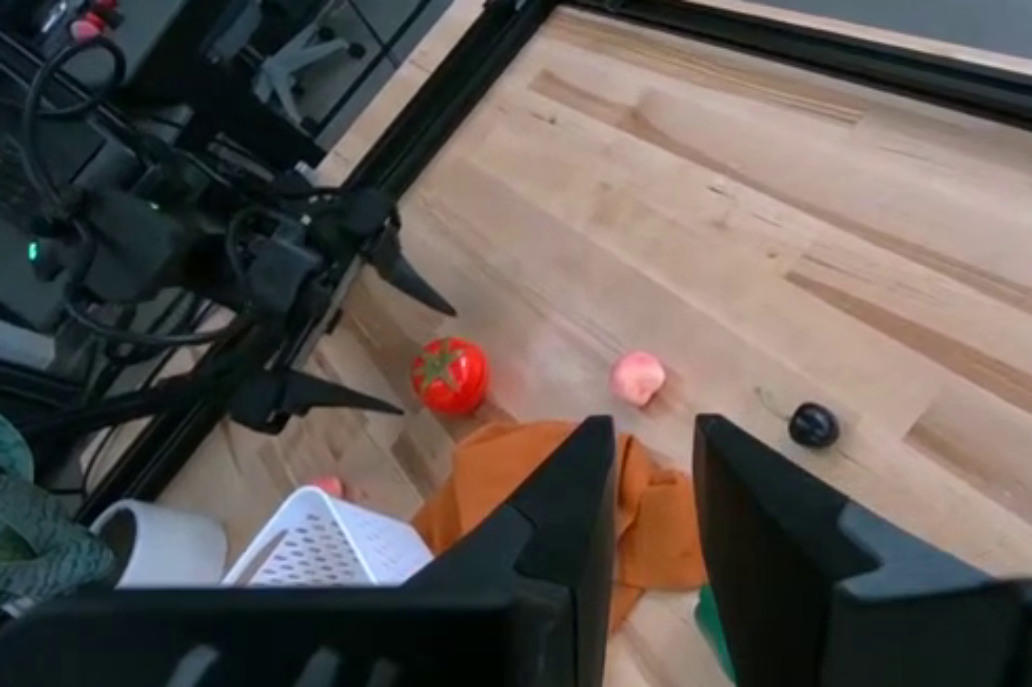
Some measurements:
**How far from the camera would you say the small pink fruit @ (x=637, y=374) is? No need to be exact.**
Roughly 16 inches.

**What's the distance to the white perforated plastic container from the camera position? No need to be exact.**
Roughly 17 inches.

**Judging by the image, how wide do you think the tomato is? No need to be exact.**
Roughly 2 inches.

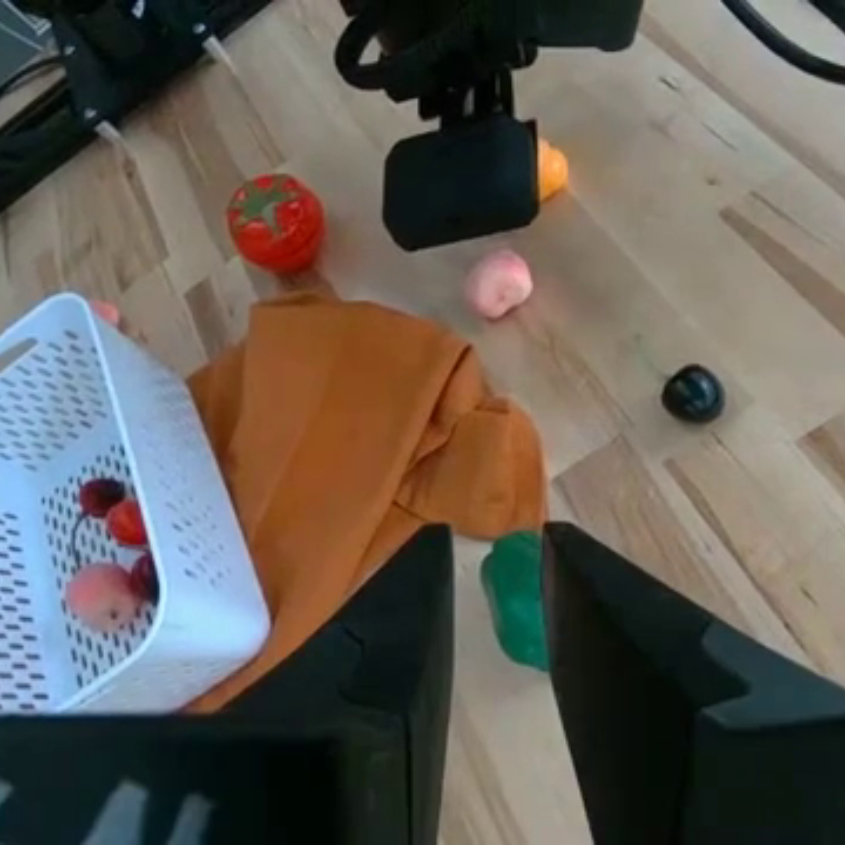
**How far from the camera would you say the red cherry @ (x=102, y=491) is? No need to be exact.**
Roughly 16 inches.

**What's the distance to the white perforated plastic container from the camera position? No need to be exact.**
Roughly 17 inches.

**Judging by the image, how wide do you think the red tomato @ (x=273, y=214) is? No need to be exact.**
Roughly 2 inches.

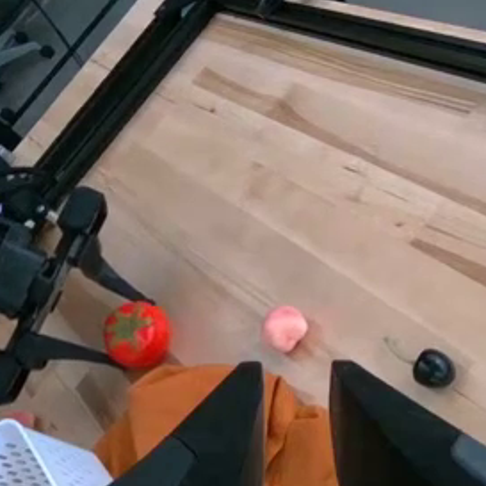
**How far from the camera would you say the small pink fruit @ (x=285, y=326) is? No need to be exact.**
Roughly 16 inches.

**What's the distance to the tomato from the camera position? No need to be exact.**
Roughly 18 inches.

